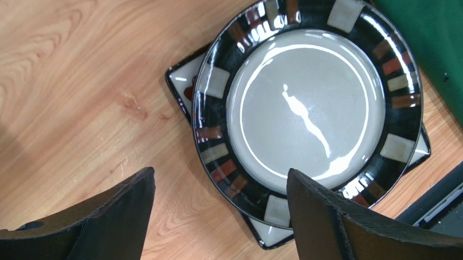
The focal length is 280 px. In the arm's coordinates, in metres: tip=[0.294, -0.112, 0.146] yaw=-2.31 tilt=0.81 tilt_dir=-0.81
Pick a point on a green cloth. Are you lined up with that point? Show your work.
Green cloth: pixel (439, 15)
Spot straight below the gripper: (212, 154)
Error right in the picture ≈ 0.219 m
Error up in the picture ≈ 0.136 m
Picture right, in the arm's axes = (cos(yaw), sin(yaw)) = (cos(-2.31), sin(-2.31)) = (-0.674, -0.739)
Picture up, in the arm's axes = (-sin(yaw), cos(yaw)) = (0.739, -0.674)
Move = error right × picture right + error up × picture up = 0.219 × (-0.674, -0.739) + 0.136 × (0.739, -0.674) = (-0.047, -0.254) m
Target = tip + move = (0.294, -0.112) + (-0.047, -0.254) = (0.247, -0.366) m
Length of the move = √((-0.047)² + (-0.254)²) = 0.258 m
Lined up (within 0.02 m)? 0.258 ≥ 0.02, so no
